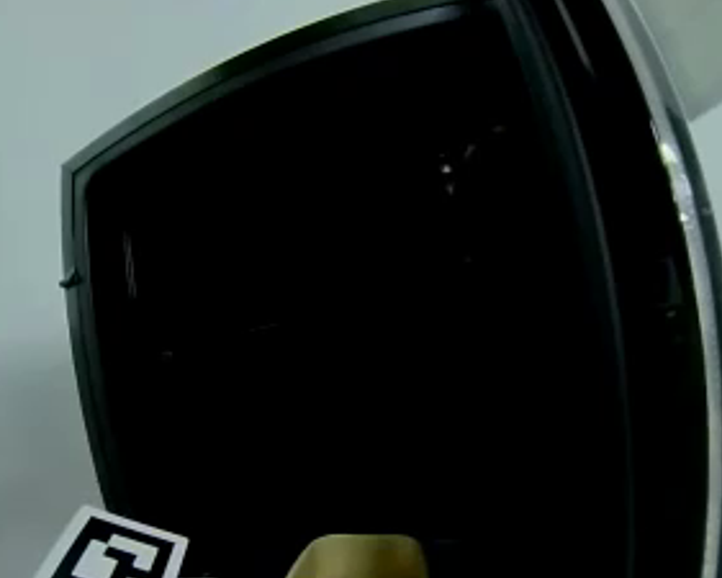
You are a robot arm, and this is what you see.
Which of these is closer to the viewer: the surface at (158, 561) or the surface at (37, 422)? the surface at (158, 561)
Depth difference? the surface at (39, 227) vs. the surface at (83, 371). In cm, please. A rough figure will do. 31 centimetres
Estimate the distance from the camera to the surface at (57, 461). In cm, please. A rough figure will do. 45 centimetres
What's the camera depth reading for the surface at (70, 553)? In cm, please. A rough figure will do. 13 centimetres
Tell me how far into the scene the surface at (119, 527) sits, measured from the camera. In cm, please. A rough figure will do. 16 centimetres
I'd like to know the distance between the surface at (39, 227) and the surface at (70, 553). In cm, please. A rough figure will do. 64 centimetres
